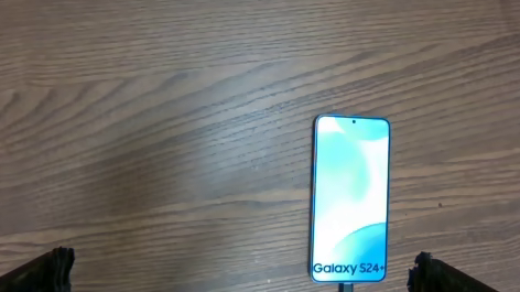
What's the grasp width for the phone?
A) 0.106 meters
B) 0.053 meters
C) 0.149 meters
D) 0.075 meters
D) 0.075 meters
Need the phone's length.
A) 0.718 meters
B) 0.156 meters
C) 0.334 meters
B) 0.156 meters
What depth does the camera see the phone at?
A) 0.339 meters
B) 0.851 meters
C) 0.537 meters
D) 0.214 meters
A) 0.339 meters
